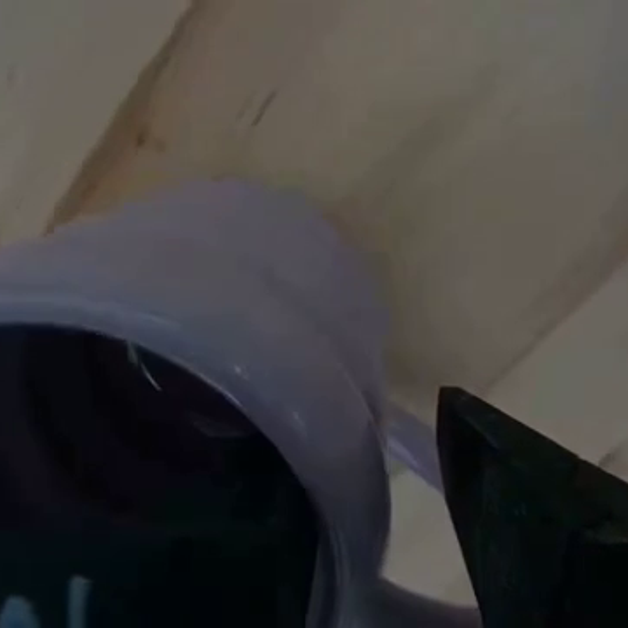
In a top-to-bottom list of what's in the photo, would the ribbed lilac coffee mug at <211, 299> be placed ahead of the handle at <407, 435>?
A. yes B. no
A
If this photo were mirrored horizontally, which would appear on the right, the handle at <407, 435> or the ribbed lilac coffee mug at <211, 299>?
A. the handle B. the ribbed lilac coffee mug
B
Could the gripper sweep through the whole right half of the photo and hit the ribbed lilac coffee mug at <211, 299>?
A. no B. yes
A
